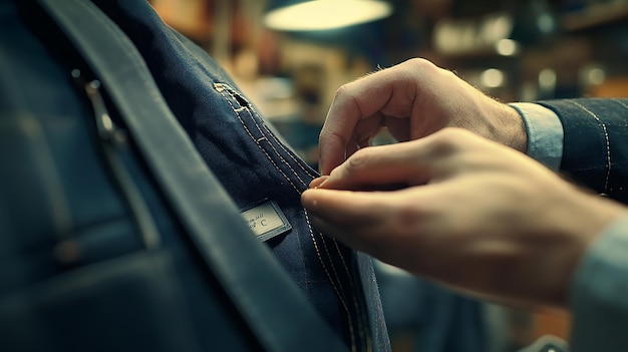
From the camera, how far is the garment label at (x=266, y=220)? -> 0.476 metres
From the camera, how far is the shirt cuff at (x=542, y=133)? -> 0.620 metres
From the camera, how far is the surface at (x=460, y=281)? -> 0.377 metres
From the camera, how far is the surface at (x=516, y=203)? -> 0.368 metres
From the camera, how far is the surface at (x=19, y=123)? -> 0.359 metres
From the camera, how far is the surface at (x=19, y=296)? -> 0.340 metres
